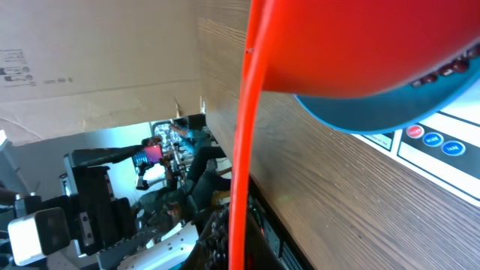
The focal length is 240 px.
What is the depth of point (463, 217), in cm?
19.6
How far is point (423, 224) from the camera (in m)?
0.229
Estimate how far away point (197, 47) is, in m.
0.897
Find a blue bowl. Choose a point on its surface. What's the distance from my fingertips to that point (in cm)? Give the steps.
Where the fingertips would meet: pixel (237, 223), depth: about 9.5 cm
Blue bowl: pixel (379, 113), depth: about 15.6 cm
Forward = object depth - fingertip depth = 15.6 - 9.5 = 6.1 cm
Right of the fingertips: about 9.1 cm
Down from the fingertips: about -4.8 cm
Total distance = sqrt(forward^2 + right^2 + down^2) = sqrt(6.1^2 + 9.1^2 + (-4.8)^2) = 12.0 cm
